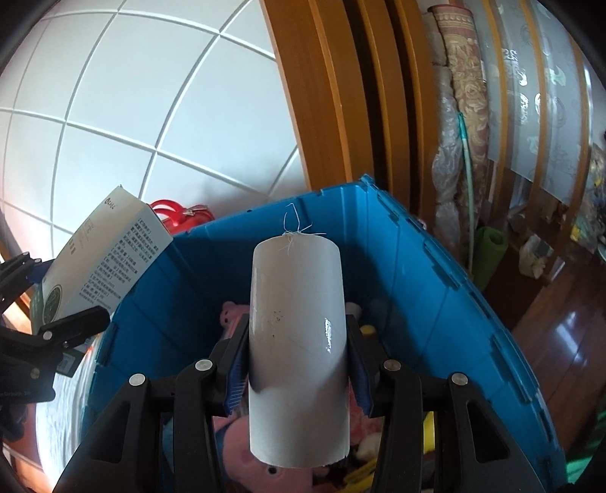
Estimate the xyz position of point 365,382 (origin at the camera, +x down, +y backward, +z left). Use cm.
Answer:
(4.1, -6.8, -2.3)

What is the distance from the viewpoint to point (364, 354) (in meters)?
0.080

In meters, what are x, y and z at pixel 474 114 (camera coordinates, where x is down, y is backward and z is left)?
(-0.553, -0.572, -0.674)

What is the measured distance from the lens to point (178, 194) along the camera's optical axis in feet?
2.294

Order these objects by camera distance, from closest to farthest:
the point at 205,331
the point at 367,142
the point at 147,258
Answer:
the point at 147,258, the point at 205,331, the point at 367,142

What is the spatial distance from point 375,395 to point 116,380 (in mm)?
289

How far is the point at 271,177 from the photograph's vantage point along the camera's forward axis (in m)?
0.759

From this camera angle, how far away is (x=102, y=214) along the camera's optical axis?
127 millimetres

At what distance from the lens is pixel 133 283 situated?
12.5 cm

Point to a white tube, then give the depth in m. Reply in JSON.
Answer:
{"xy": [297, 341], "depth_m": 0.084}

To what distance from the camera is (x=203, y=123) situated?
0.591 m

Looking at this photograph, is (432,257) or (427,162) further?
(427,162)

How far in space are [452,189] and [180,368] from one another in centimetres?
105.2

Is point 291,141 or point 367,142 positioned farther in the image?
point 291,141

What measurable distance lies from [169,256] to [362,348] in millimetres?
406

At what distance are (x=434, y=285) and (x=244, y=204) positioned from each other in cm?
70.5

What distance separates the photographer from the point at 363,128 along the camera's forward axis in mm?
577

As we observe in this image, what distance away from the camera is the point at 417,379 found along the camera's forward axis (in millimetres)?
62
